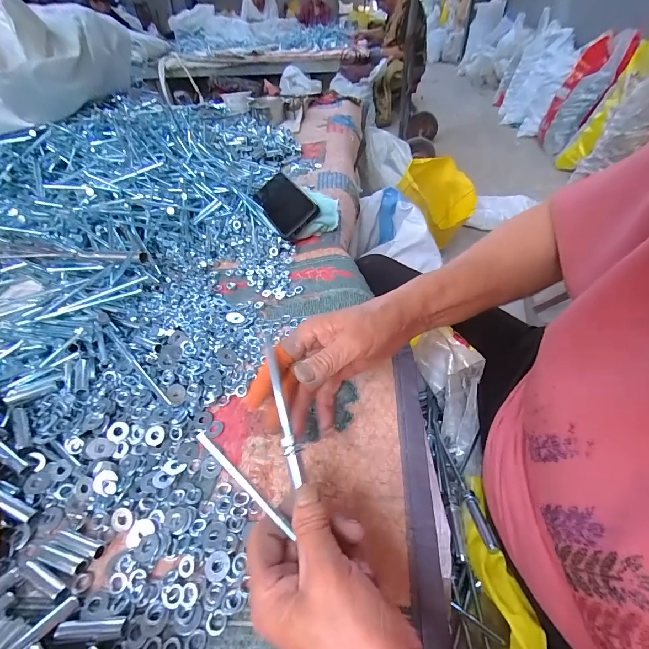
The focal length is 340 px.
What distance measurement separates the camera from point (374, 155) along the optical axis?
1301 millimetres

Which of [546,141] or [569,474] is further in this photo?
[546,141]

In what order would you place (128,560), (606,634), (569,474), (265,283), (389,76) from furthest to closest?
(389,76) > (265,283) > (128,560) > (569,474) > (606,634)

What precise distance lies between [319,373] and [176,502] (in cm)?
16.7

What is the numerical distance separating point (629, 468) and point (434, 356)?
0.897 ft

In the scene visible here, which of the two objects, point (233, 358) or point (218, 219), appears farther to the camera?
point (218, 219)

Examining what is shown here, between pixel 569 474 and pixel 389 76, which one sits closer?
pixel 569 474

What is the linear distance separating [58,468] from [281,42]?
8.862ft

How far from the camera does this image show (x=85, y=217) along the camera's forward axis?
0.54m

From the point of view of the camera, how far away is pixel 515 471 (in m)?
0.30

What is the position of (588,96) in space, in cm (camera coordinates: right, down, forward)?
(143.0, -123.3, 182.7)

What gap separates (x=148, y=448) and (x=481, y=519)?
0.33m

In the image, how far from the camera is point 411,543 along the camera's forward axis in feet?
0.90

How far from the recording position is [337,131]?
96.2 cm

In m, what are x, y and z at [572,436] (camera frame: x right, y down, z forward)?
(0.165, 0.075, 0.224)

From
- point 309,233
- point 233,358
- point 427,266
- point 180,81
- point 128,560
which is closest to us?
point 128,560

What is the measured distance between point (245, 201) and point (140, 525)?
50.7 cm

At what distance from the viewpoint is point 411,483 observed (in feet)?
1.00

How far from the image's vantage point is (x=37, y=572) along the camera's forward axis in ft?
0.82

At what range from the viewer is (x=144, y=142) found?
63.7 cm

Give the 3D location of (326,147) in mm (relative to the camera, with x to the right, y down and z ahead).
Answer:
(6, -460, 878)

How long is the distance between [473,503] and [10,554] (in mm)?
404

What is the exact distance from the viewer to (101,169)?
659 mm
